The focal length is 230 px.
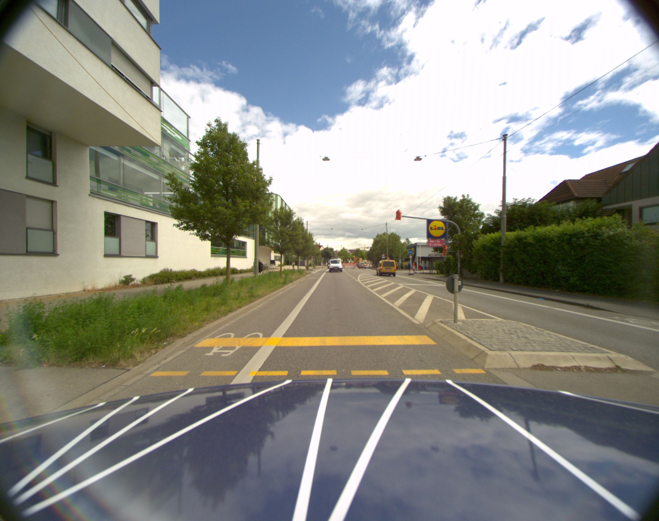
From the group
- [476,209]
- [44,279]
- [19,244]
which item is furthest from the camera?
[476,209]

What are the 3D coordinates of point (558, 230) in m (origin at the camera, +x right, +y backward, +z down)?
(11.32, -11.47, -1.59)

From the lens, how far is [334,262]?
120ft

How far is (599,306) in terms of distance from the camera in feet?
27.1

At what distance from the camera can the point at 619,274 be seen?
30.4 ft

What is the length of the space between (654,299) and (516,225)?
36.0 ft

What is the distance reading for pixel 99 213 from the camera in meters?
11.4

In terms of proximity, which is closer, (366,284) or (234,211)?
(234,211)

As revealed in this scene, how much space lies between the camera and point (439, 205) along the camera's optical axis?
3152 centimetres

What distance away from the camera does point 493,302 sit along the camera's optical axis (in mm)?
9229

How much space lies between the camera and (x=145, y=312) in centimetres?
512

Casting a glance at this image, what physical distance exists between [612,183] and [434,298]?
25879mm

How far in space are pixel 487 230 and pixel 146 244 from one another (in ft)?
85.4

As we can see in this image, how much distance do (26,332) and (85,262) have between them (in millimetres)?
8926

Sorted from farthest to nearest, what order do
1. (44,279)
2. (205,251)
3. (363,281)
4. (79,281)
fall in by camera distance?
(205,251) → (363,281) → (79,281) → (44,279)

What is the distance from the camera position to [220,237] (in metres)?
9.57

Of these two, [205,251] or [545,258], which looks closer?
[545,258]

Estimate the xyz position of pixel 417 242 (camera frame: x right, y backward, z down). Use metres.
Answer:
(21.28, -56.73, -5.06)

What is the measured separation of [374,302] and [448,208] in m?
28.7

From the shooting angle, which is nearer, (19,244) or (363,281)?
(19,244)

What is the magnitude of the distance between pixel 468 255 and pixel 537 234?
7.13 meters

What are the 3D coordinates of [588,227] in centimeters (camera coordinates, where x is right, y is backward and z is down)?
(1179, -1058, -161)

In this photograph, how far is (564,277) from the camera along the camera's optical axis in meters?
11.6
